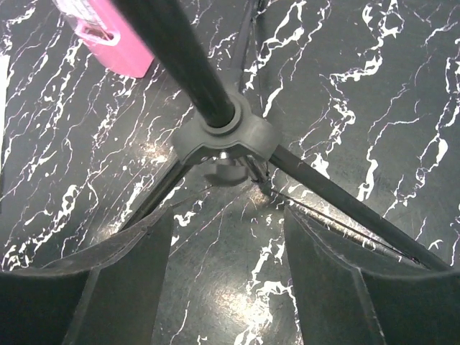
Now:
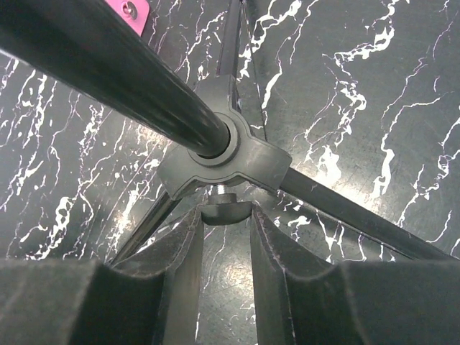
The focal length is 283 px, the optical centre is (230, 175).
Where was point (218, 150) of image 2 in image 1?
[225, 121]
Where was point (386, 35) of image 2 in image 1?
[375, 62]
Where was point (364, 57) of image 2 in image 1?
[355, 80]
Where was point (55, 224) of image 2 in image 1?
[61, 210]
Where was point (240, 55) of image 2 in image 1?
[247, 70]
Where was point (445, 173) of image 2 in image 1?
[422, 184]
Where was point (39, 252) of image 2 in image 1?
[41, 235]
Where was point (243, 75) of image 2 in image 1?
[248, 87]
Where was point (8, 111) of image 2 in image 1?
[30, 104]
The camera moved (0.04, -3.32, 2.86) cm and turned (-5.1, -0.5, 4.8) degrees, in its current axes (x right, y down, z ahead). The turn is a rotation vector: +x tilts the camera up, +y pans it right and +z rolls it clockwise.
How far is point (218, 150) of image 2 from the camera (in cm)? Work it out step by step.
In image 1: (225, 121)
Lens distortion: small
With the camera's turn undone = (225, 121) rotated by (5.1, 0.5, -4.8) degrees = (222, 95)
Parallax in y = 95 - 150 = -55 px
Pixels from centre = 95 - 175 = -80 px
Depth = (focal length * move down - pixels from centre * move ahead) / parallax = (283 * (-3.32) - (-80) * 2.86) / (-55) = (-939.56 - (-228.8)) / (-55) = -710.76 / (-55) = 12.9 cm
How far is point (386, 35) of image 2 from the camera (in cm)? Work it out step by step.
In image 1: (375, 62)
Lens distortion: small
With the camera's turn undone = (375, 62) rotated by (5.1, 0.5, -4.8) degrees = (373, 18)
Parallax in y = 18 - 35 = -17 px
Pixels from centre = 18 - 175 = -157 px
Depth = (focal length * move down - pixels from centre * move ahead) / parallax = (283 * (-3.32) - (-157) * 2.86) / (-17) = (-939.56 - (-449.02)) / (-17) = -490.54 / (-17) = 28.9 cm
